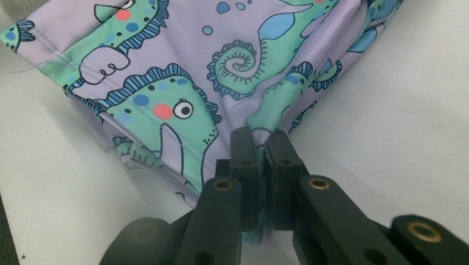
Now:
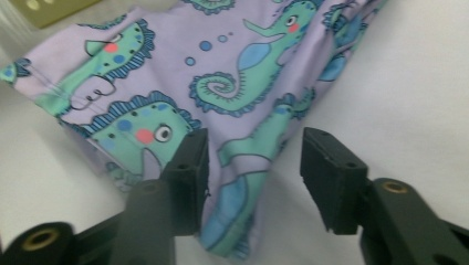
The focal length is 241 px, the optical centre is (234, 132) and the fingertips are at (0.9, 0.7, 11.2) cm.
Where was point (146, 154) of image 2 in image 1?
[165, 130]
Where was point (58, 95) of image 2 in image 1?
[65, 64]
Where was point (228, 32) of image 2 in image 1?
[246, 1]
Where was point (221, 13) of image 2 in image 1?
out of view
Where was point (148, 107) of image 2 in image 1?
[166, 81]
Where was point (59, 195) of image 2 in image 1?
[66, 169]
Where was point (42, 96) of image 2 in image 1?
[48, 64]
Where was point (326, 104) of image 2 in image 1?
[353, 76]
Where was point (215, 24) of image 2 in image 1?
out of view
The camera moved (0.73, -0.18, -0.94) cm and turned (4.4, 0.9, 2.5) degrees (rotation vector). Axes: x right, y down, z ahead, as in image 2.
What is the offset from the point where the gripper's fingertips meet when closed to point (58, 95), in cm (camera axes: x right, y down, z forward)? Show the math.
Same point in image 1: (65, 64)
Lens distortion: small
Corrected for the turn = (65, 64) rotated by (-4.4, -0.9, -2.5) degrees = (60, 90)
Shift in y = 90 − 95 = -5 px, too small to triangulate
Depth ≈ 13.0 cm
Right of the camera = (x − centre x) × depth / focal length = (58 − 234) × 13.0 / 241 = -9.5 cm
Down from the camera = (y − centre y) × depth / focal length = (95 − 132) × 13.0 / 241 = -2.0 cm
Offset = (right, down, depth) − fingertips = (-9.5, -2.0, 13.0) − (0.9, 0.7, 11.2) = (-10.4, -2.7, 1.8) cm
Between the fingers? no
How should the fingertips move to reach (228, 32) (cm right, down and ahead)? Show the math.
Same point in image 1: (246, 1)
Lens distortion: small
Corrected for the turn = (246, 1) rotated by (-4.4, -0.9, -2.5) degrees = (237, 24)
Shift in x = 237 − 228 = 9 px, too small to triangulate
Depth ≈ 19.1 cm
Right of the camera = (x − centre x) × depth / focal length = (228 − 234) × 19.1 / 241 = -0.5 cm
Down from the camera = (y − centre y) × depth / focal length = (32 − 132) × 19.1 / 241 = -7.9 cm
Offset = (right, down, depth) − fingertips = (-0.5, -7.9, 19.1) − (0.9, 0.7, 11.2) = (-1.4, -8.6, 7.9) cm
Between the fingers? no
